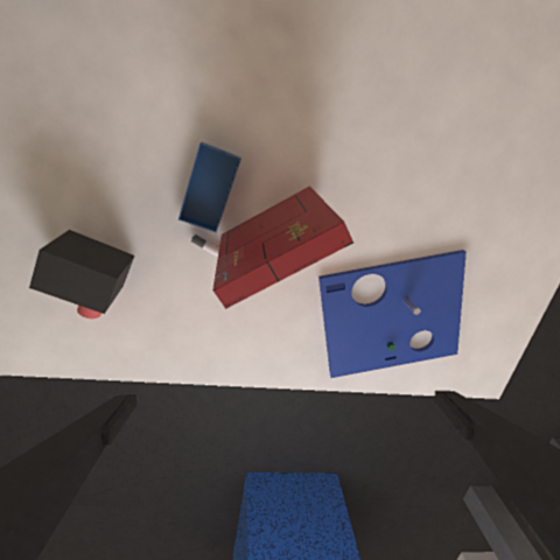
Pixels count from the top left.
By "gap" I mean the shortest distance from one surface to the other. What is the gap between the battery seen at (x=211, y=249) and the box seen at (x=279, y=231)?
About 0.2 inches.
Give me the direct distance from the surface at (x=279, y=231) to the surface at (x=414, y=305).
About 8.9 inches.
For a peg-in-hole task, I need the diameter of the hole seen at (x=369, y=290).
About 1.9 inches.
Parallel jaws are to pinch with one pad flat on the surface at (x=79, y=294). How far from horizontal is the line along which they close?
About 90 deg.
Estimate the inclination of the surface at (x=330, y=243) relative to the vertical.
About 90 deg.
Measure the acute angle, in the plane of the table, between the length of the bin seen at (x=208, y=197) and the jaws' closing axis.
About 68 deg.
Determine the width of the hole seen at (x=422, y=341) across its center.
About 1.4 inches.
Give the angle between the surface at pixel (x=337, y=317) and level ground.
About 0 deg.
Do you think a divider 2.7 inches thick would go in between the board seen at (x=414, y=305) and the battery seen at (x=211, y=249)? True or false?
True.
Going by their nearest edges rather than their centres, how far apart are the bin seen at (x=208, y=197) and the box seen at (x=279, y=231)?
About 0.3 inches.
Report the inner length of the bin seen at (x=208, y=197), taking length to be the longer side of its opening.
About 3.2 inches.
